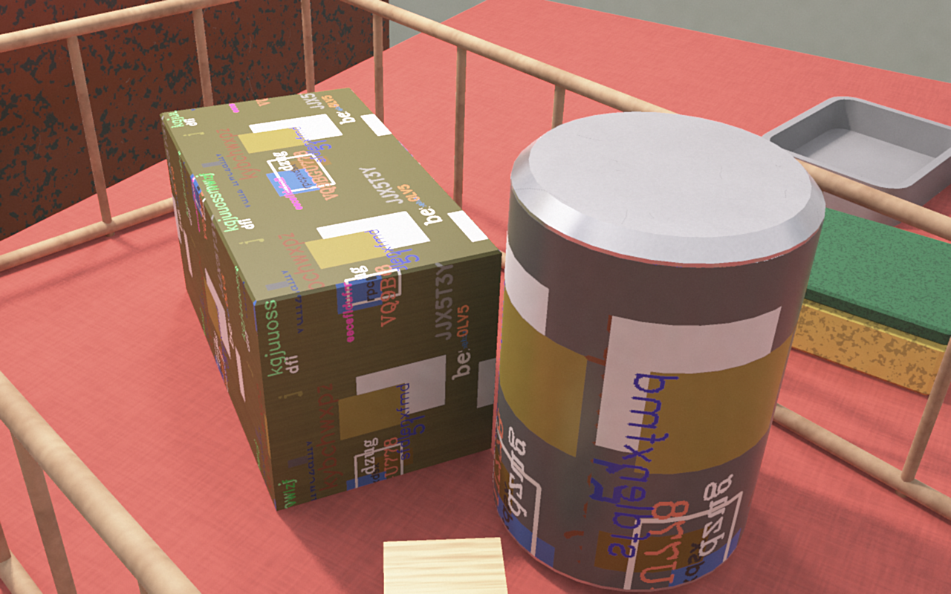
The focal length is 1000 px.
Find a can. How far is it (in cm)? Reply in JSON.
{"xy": [645, 341], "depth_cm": 22.1}
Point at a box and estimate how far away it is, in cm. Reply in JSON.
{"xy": [333, 291], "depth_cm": 25.8}
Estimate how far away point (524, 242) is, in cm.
23.2
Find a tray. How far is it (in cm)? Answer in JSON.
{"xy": [871, 151], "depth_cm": 50.5}
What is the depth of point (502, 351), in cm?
26.2
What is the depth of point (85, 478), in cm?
17.3
